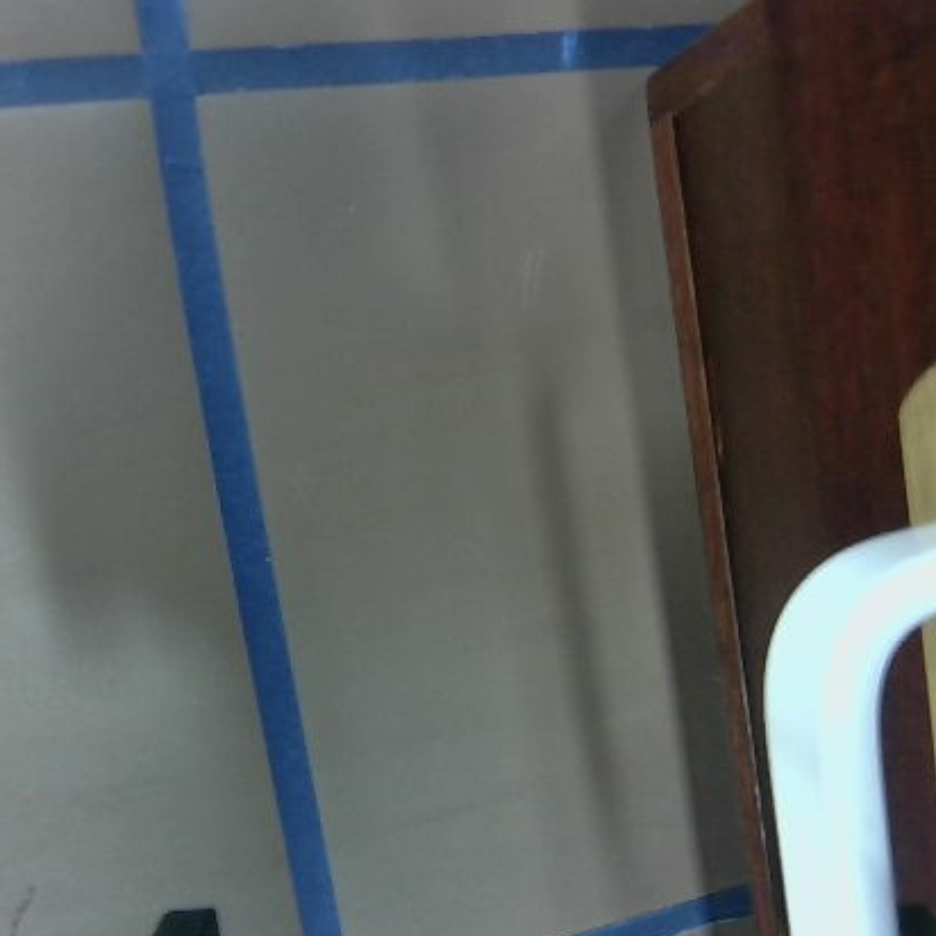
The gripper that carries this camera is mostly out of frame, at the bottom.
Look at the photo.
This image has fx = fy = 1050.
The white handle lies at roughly 5.4in from the camera.
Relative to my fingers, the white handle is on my right.
